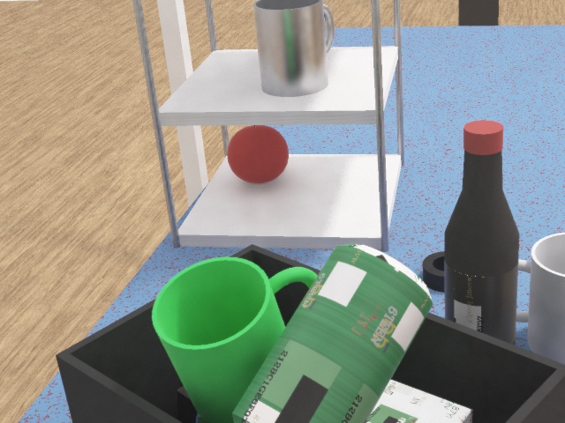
What is the Euclidean distance between the mug located at (293, 46) and pixel (538, 248)? [inches] Leave out the unit.
Answer: 13.6
What is the Euclidean distance between pixel (539, 108) and pixel (222, 386)? [inches] Leave out the unit.
Answer: 36.1
What is the Euclidean distance between pixel (475, 378) and pixel (214, 221)? [inches] Leave out the unit.
Answer: 19.1
